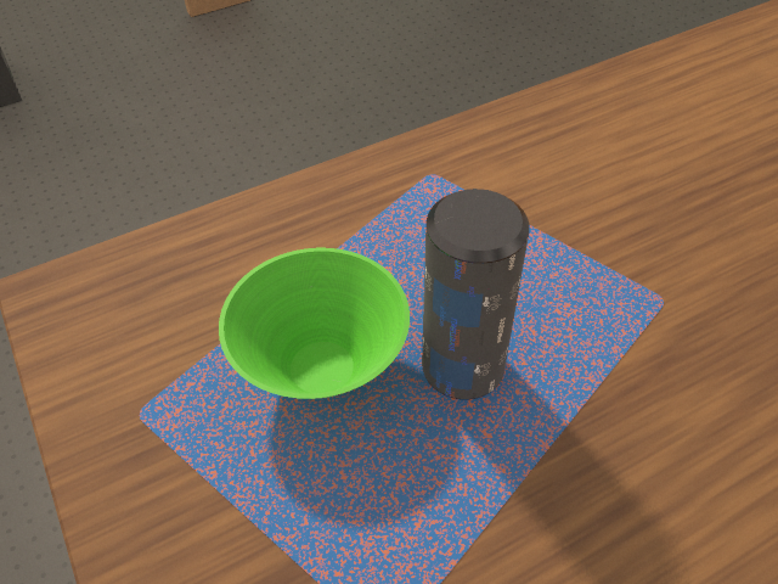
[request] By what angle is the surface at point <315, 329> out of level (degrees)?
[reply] 57
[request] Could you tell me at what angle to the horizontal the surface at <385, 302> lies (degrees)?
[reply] 58
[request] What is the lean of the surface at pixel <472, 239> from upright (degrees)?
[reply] 90
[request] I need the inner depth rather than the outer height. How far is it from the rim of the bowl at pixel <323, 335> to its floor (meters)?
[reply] 0.052
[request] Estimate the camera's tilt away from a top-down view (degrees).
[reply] 40
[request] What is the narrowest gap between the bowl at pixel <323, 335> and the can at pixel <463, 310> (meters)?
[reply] 0.008
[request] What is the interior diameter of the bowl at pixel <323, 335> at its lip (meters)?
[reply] 0.107
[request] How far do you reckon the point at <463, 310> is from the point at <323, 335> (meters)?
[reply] 0.129
